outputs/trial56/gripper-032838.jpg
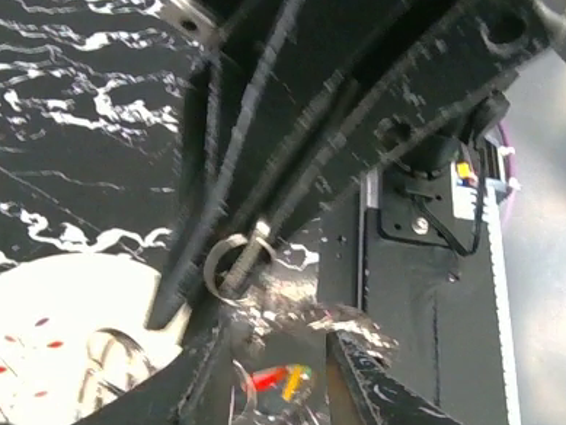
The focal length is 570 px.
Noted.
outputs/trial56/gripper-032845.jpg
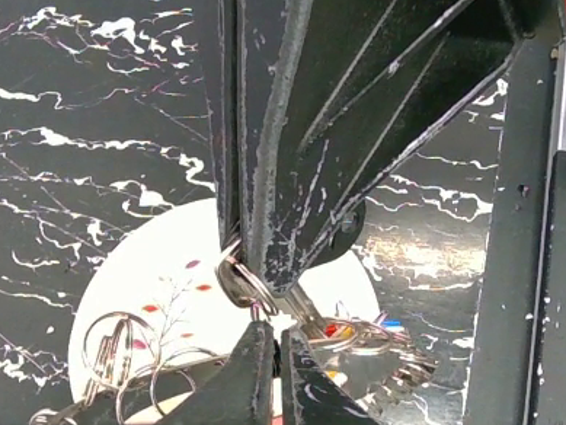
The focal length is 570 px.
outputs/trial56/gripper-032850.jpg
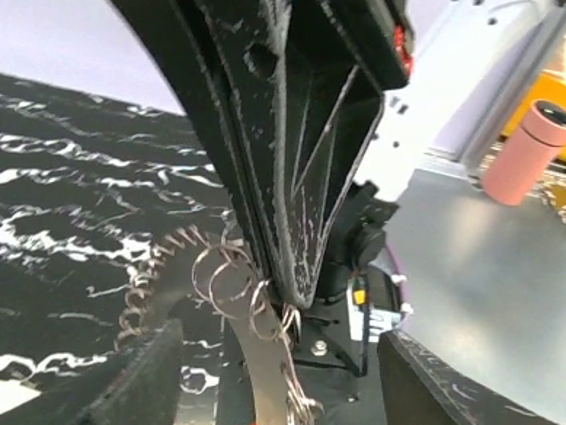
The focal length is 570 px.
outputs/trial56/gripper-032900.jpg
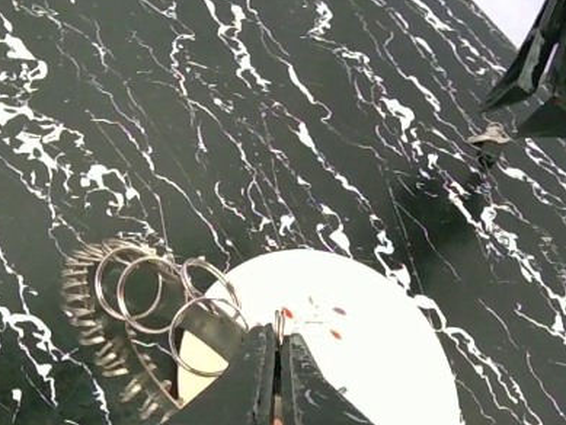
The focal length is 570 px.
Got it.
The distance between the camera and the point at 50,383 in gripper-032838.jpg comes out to fifteen inches.
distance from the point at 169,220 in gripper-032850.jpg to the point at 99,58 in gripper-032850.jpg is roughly eleven inches
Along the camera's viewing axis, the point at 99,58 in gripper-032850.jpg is twenty-nine inches out.
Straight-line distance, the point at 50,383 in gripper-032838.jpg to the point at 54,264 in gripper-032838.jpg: four inches.
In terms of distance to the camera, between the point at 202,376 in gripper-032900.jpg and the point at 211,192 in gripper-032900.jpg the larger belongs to the point at 211,192 in gripper-032900.jpg.
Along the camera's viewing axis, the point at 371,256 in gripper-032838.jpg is nineteen inches out.
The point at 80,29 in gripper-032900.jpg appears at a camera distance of twenty inches.
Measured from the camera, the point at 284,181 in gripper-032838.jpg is six inches away.
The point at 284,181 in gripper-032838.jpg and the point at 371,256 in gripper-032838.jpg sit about fourteen inches from each other.
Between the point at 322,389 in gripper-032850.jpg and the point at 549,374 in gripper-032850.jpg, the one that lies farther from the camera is the point at 549,374 in gripper-032850.jpg.
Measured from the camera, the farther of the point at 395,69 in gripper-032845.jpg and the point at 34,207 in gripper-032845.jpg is the point at 34,207 in gripper-032845.jpg.
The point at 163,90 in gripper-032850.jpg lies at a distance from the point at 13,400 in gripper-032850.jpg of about eighteen inches.
